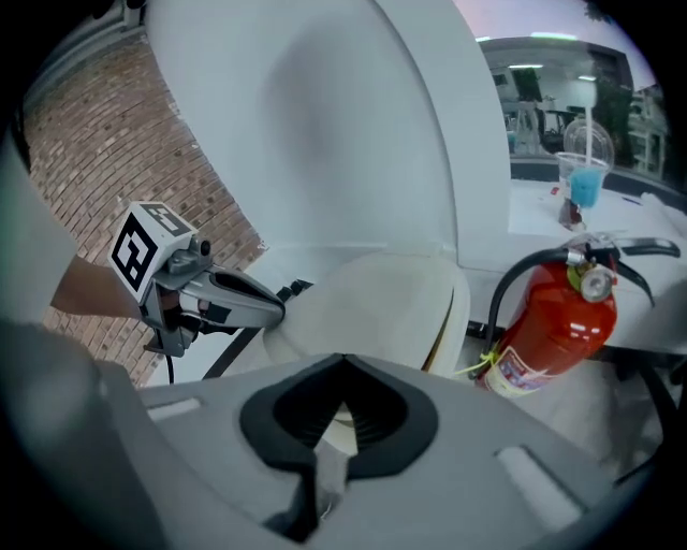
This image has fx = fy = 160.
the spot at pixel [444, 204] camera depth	263 millimeters
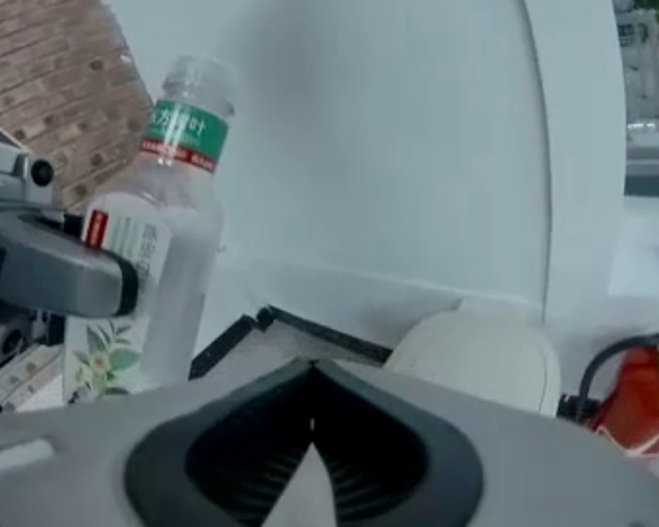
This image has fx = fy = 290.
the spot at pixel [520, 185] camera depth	360 millimeters
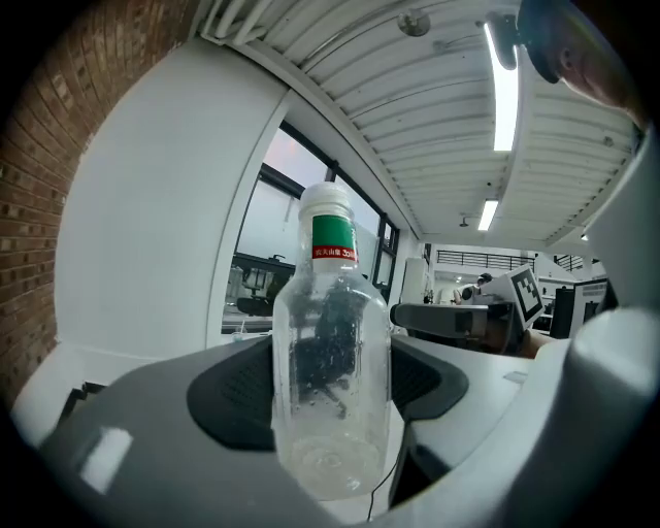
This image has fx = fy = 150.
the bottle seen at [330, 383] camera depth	69 millimeters
